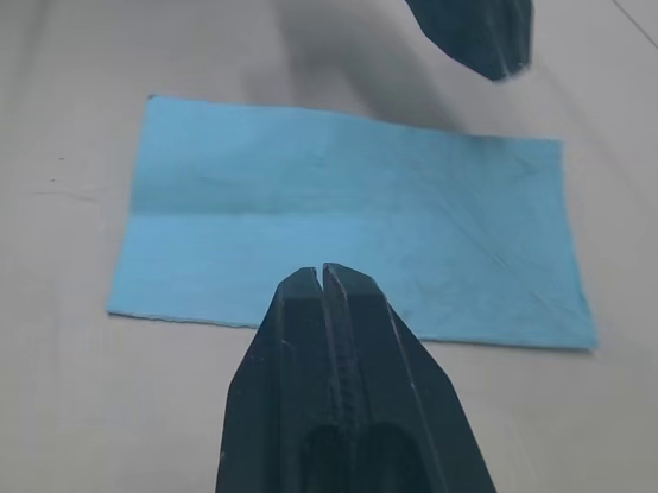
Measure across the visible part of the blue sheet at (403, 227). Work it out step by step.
Physical size ≈ 15.6 cm
Edge pixels: (130, 206), (572, 241)
Size in pixels = √((572 − 130)² + (241 − 206)²) = 443 px
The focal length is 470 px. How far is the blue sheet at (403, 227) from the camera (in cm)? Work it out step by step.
Depth = focal length × physical size / size in pixels = 470 × 15.6 / 443 = 16.6 cm
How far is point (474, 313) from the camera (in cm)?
14.5
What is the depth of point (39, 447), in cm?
11.8
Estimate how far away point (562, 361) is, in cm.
14.1
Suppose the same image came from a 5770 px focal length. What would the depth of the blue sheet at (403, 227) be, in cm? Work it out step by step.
Depth = focal length × physical size / size in pixels = 5770 × 15.6 / 443 = 203.2 cm
